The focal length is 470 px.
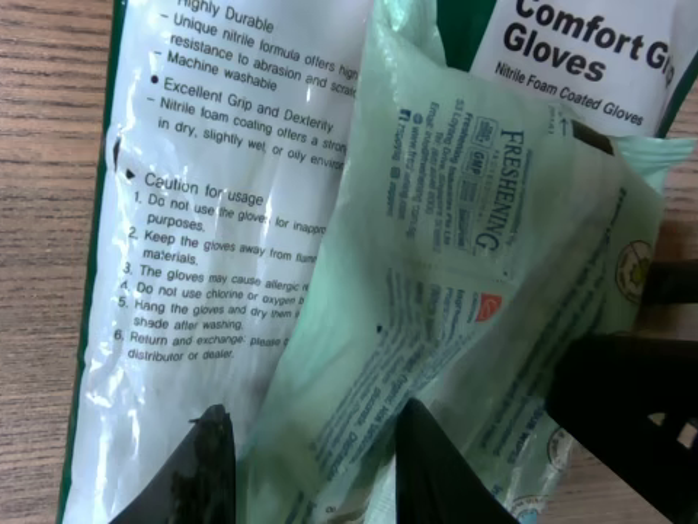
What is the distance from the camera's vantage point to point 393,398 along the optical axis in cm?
8.4

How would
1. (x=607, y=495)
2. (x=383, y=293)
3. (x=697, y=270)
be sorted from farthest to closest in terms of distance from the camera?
1. (x=607, y=495)
2. (x=697, y=270)
3. (x=383, y=293)

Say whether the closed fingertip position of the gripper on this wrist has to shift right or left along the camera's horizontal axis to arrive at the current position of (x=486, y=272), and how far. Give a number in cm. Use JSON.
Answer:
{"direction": "right", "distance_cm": 2.9}

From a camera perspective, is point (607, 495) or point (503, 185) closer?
point (503, 185)

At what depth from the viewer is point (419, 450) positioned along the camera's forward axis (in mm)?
71

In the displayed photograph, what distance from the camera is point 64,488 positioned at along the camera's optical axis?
0.383 ft

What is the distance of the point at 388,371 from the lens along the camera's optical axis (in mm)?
83

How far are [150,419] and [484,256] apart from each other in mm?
76

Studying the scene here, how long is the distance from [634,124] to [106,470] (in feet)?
0.476

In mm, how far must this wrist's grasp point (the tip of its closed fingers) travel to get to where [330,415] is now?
12

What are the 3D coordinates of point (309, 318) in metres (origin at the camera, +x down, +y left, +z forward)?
(0.011, 0.008, 0.090)

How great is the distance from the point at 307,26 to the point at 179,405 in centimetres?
8.3

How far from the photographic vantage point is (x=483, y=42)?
0.102 meters

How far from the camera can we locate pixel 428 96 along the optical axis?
80 mm

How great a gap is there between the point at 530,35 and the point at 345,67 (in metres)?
0.041

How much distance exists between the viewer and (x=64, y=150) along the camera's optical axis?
9.9 cm

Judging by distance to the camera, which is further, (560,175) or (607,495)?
(607,495)

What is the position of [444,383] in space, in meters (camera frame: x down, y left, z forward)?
(0.024, -0.019, 0.094)

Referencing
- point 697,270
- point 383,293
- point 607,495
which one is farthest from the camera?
point 607,495

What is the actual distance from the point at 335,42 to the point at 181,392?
80mm

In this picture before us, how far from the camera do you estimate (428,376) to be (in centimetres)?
8.7

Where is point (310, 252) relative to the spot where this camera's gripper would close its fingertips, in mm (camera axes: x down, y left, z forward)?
(-36, 3, 8)

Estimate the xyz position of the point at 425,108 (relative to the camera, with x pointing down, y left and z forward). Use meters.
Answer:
(-0.026, -0.013, 0.080)

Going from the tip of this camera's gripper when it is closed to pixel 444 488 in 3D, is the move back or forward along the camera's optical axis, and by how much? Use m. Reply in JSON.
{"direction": "back", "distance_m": 0.032}

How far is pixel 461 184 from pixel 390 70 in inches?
0.91

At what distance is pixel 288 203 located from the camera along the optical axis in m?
0.102
